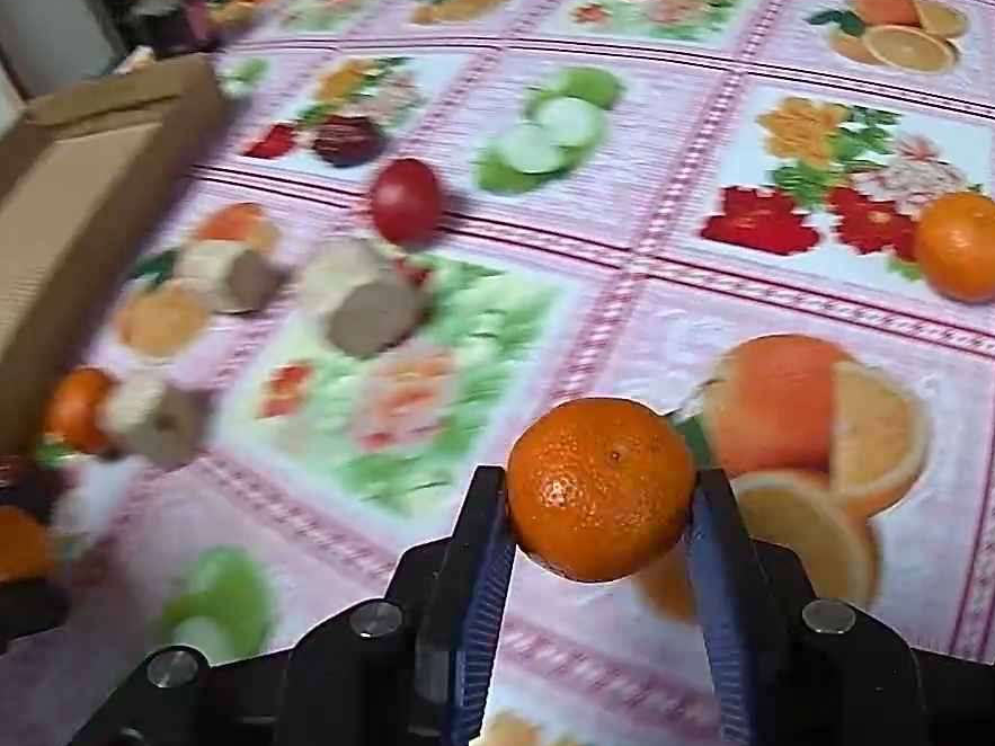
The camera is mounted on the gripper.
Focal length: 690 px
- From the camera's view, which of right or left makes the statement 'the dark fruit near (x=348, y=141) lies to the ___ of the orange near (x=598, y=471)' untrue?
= right
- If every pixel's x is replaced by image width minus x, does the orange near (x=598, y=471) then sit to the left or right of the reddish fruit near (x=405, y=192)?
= left
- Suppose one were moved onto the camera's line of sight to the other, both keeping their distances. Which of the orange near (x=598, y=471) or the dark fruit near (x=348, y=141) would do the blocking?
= the orange
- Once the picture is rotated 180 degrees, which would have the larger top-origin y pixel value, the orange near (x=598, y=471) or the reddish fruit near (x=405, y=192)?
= the reddish fruit
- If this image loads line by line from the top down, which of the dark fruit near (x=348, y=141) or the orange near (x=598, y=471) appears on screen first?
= the dark fruit
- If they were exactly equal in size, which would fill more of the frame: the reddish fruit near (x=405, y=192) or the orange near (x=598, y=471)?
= the orange
